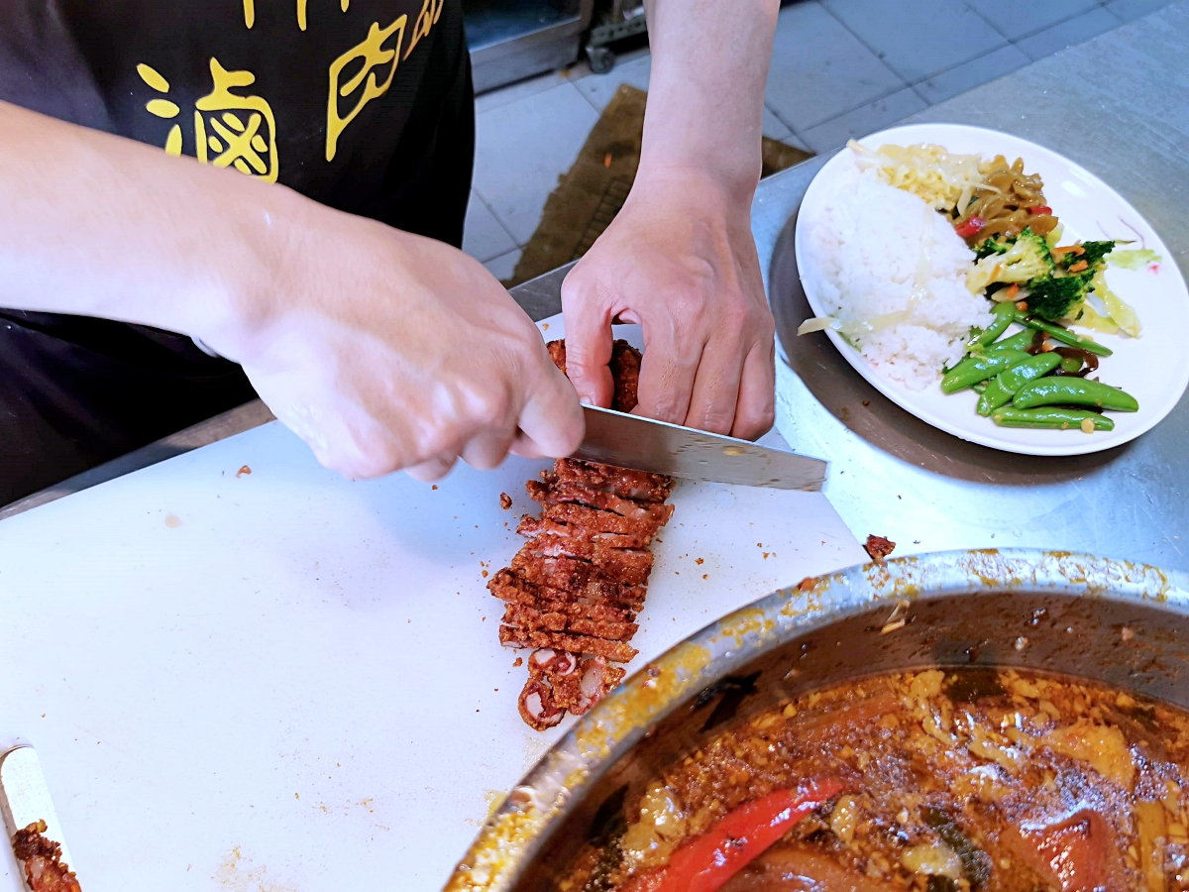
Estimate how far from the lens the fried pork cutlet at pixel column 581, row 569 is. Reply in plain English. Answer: The fried pork cutlet at pixel column 581, row 569 sits about 21.3 inches away.
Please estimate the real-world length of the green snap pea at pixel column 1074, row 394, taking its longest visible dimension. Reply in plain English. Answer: That's around 2.8 inches.
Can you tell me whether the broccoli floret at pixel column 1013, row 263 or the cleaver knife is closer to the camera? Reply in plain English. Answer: The cleaver knife sits closer.
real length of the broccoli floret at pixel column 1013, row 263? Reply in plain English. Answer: Maybe 2.1 inches.
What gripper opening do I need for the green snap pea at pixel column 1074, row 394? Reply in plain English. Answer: Looks like 0.6 inches.
